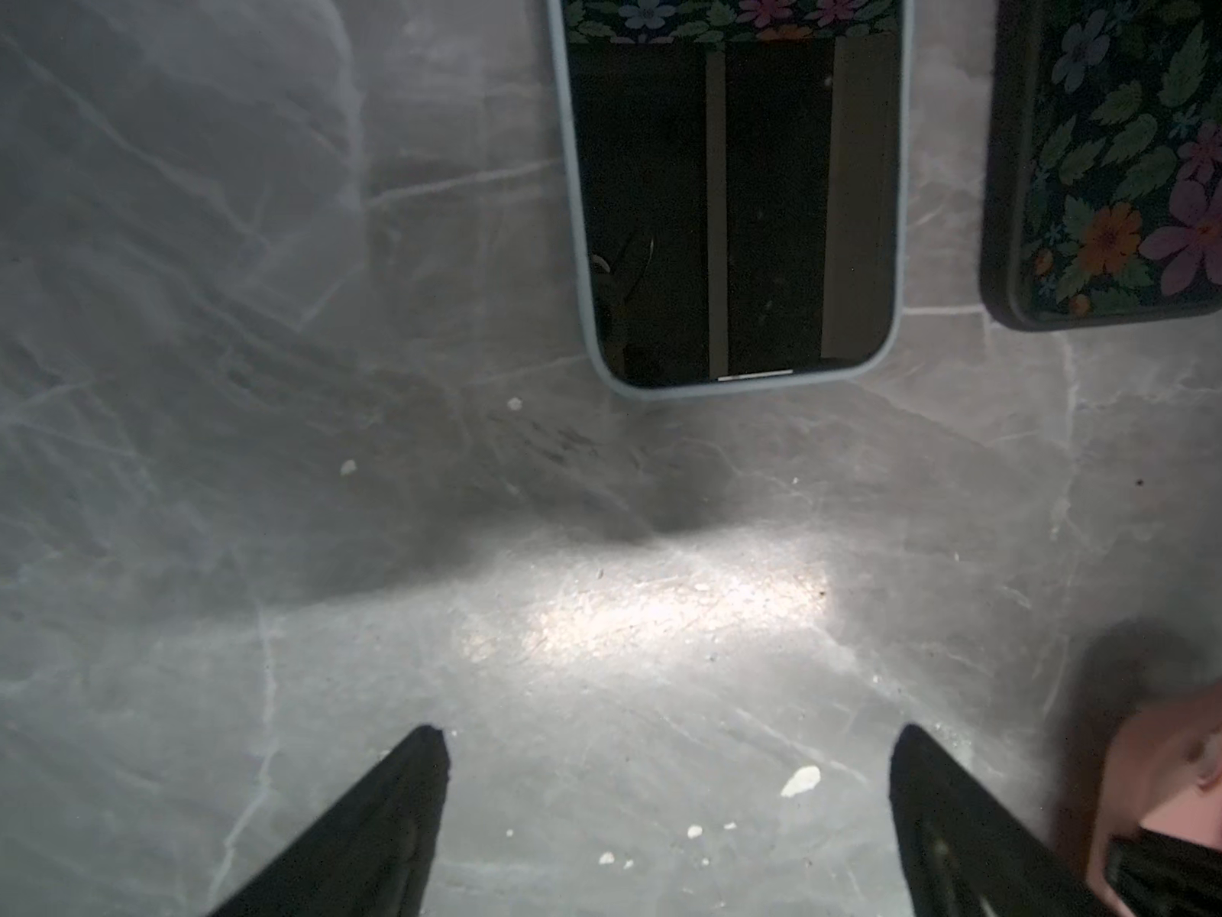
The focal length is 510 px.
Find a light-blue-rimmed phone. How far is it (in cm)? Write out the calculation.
Position in the image: (729, 106)
Edge pixels: (570, 199), (903, 199)
Span in the image = 903 − 570 = 333 px
True span ≈ 7.4 cm
Depth = focal length × true span / span in the image = 510 × 7.4 / 333 = 11.3 cm
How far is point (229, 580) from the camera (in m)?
0.117
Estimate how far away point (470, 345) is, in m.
0.115
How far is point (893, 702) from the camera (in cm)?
15.9
